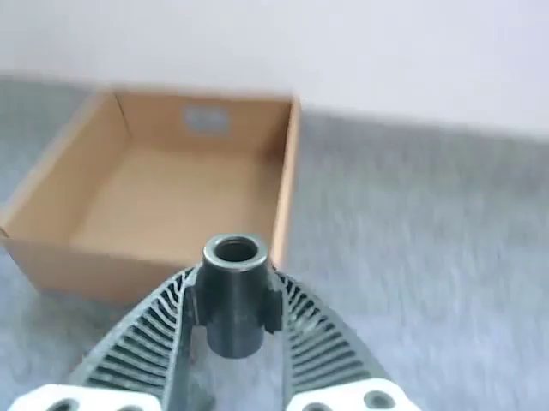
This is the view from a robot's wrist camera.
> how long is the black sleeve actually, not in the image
~39 millimetres
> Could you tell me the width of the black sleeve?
~23 millimetres
